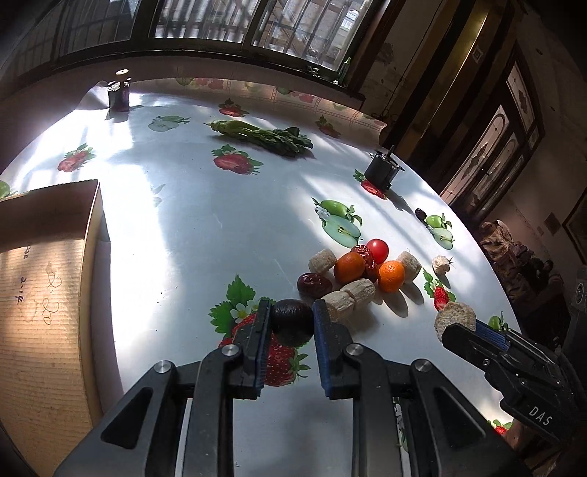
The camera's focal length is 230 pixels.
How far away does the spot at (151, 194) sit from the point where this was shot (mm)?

214 mm

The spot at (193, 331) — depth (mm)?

146 mm

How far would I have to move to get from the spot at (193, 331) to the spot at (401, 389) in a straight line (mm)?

140 mm

